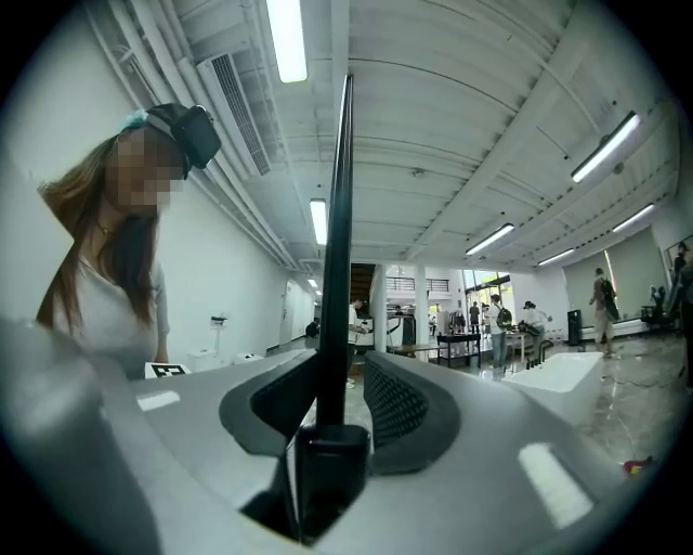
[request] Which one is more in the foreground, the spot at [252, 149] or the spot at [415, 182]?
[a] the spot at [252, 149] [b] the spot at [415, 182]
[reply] a
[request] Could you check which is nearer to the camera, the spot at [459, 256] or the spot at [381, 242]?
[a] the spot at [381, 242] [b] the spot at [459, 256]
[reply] a
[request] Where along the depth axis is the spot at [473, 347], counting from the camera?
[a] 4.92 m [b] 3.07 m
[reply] b
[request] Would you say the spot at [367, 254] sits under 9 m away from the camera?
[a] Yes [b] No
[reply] a
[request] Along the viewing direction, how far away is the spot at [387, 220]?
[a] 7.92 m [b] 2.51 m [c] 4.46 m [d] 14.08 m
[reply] b
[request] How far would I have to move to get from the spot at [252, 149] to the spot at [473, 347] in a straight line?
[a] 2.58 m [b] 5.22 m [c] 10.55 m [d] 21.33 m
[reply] b
